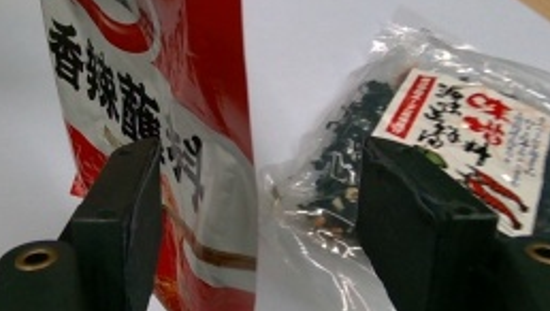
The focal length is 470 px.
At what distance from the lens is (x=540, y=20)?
45.9 centimetres

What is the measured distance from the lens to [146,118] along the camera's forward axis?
0.128 meters

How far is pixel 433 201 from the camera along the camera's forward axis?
0.076 m

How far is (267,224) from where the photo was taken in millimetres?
271

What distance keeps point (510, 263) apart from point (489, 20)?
1.430 ft

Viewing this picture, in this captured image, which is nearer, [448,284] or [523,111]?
[448,284]

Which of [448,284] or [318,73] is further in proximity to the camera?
[318,73]

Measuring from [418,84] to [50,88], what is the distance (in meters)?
0.273

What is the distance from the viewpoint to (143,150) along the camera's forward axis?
8.9cm

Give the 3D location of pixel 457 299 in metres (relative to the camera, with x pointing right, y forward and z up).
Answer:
(0.028, 0.077, -0.022)

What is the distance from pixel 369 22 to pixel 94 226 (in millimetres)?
402

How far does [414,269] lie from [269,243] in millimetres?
196

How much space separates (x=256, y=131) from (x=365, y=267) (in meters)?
0.121

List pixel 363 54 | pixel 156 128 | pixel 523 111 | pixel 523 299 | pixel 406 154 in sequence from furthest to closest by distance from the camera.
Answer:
pixel 363 54 > pixel 523 111 > pixel 156 128 > pixel 406 154 > pixel 523 299

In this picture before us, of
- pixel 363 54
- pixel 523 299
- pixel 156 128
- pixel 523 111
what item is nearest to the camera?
pixel 523 299

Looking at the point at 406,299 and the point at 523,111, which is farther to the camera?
the point at 523,111

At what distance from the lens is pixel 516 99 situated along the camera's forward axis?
1.156 feet

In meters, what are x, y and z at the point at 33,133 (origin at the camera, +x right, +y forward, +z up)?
(-0.166, 0.301, 0.015)

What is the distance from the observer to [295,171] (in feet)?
0.975

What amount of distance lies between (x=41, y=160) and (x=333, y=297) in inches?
7.87

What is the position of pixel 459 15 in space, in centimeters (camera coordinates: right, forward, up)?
(16.9, 44.8, 13.0)

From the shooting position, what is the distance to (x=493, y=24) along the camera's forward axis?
1.460 feet

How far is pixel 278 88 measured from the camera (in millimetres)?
357
